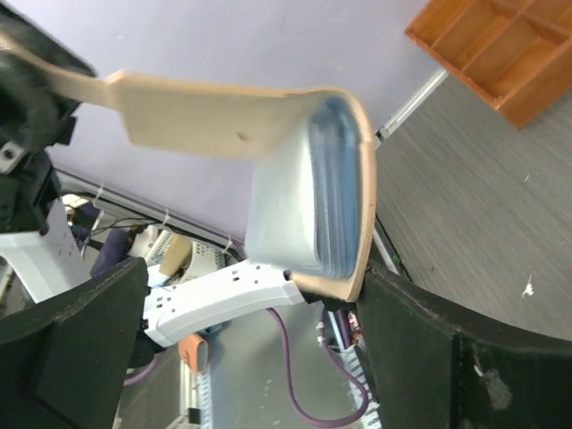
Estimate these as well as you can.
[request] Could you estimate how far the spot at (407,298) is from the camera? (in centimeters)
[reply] 10.2 centimeters
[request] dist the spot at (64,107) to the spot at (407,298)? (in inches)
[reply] 7.5 inches
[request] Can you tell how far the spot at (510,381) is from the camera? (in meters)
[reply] 0.061 meters
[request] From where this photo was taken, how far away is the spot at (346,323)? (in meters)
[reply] 0.546 meters
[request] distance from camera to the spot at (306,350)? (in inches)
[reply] 23.1 inches
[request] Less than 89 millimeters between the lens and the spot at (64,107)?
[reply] No
